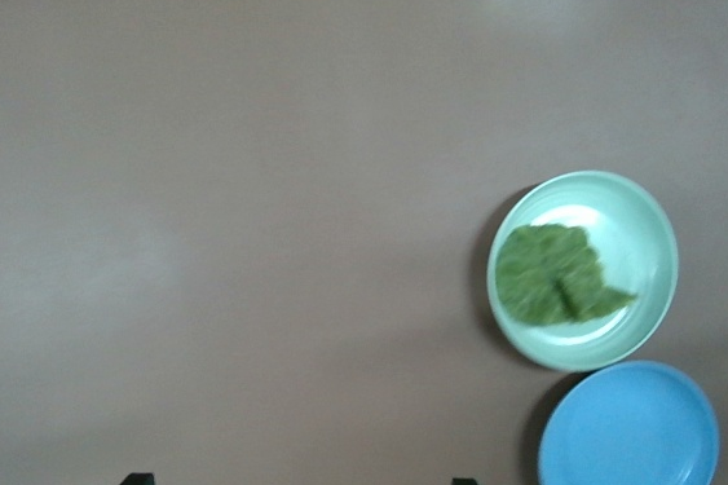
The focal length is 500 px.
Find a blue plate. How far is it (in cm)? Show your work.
Position in the image: (629, 454)
Endpoints: (541, 483), (715, 422)
Size in the image = sqrt((715 - 541)**2 + (483 - 422)**2) = 184 px
Real size ~ 19.5 cm
Depth = focal length * real size / size in the image = 500 * 19.5 / 184 = 53.0 cm
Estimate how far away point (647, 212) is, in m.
0.49
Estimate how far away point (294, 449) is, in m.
0.52
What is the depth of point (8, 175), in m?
0.47
